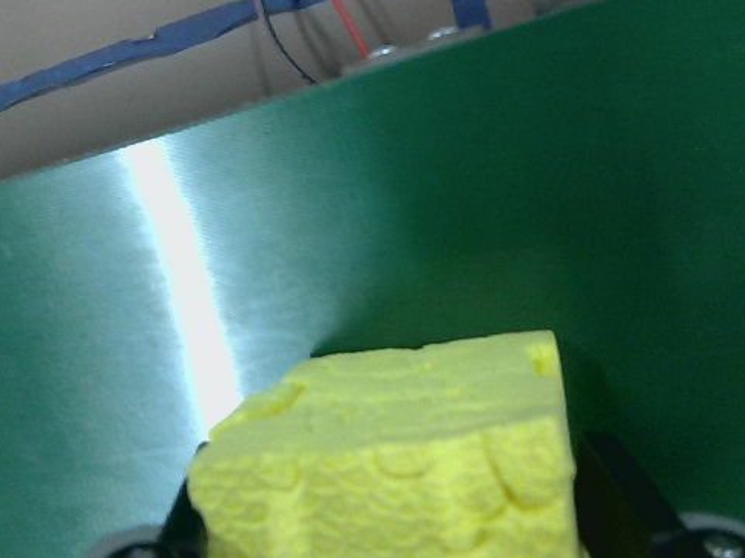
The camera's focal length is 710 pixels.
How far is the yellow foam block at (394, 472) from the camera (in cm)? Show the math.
Physical size ≈ 6.5 cm
Endpoints: (192, 497), (570, 452)
Size in pixels = √((570 - 192)² + (497 - 452)²) = 381 px
Distance = focal length × physical size / size in pixels = 710 × 6.5 / 381 = 12.1 cm
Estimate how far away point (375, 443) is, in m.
0.121
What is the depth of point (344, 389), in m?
0.151
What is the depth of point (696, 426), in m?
0.158
